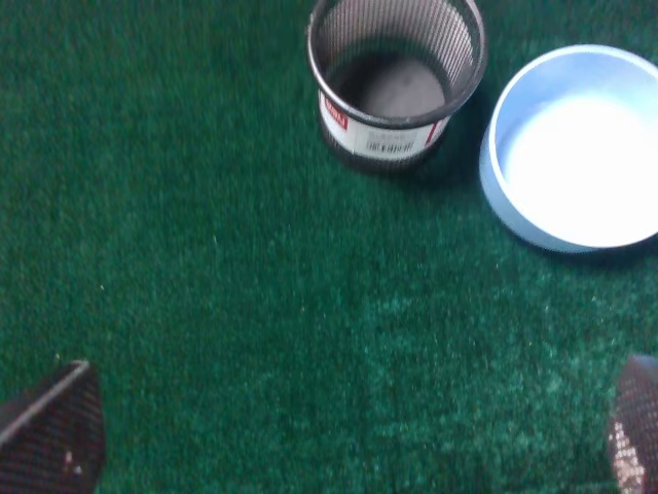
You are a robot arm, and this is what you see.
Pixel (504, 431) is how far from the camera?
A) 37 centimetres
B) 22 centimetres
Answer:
A
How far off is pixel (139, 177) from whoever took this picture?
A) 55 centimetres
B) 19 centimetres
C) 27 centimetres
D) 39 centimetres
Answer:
D
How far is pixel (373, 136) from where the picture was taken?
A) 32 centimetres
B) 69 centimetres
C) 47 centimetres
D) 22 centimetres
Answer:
A
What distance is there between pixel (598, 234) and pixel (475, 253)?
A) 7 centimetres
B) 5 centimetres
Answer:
A
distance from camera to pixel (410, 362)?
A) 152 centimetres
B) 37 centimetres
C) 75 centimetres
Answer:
B
